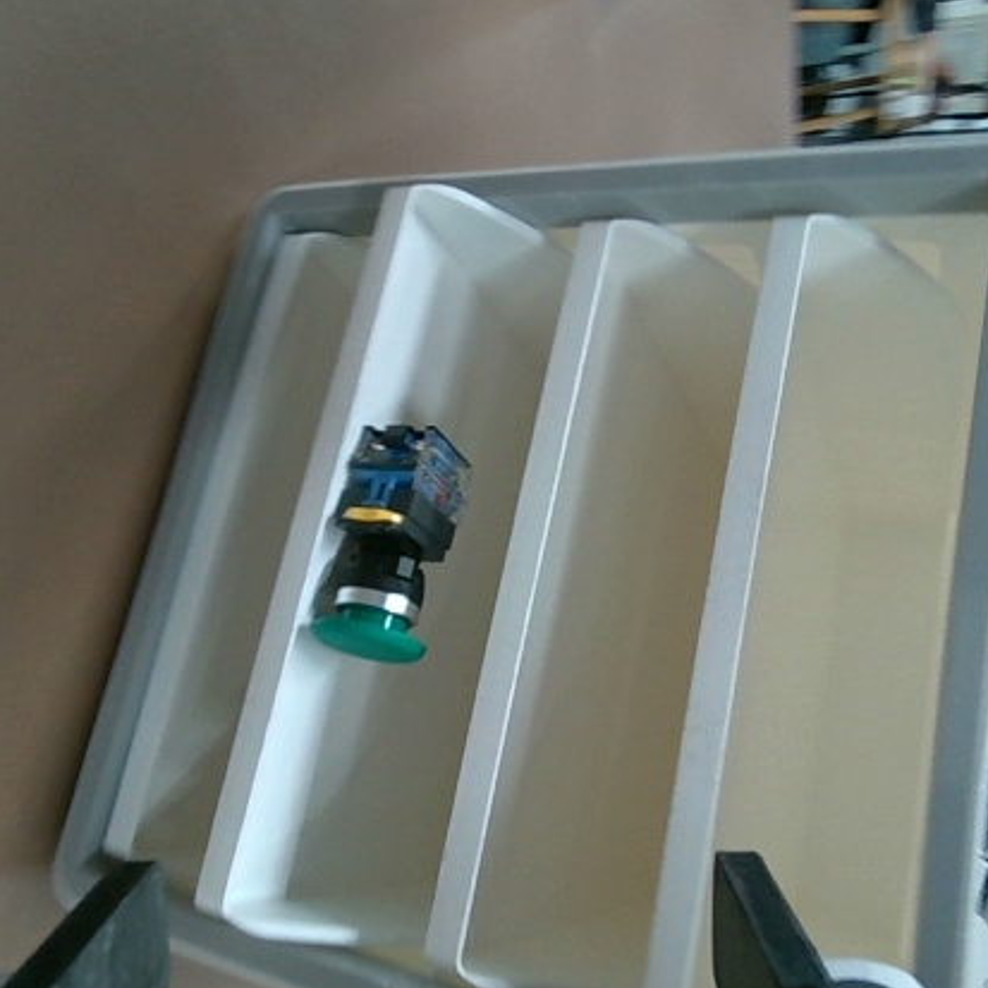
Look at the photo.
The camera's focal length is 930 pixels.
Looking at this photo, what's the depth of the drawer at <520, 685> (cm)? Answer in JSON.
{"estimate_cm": 29.5}

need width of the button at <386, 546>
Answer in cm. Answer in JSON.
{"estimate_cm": 4.0}

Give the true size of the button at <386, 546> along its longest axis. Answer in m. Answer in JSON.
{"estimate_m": 0.080}

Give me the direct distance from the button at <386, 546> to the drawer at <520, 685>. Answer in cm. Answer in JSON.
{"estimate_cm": 6.6}

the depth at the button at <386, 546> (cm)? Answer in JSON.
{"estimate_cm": 31.4}

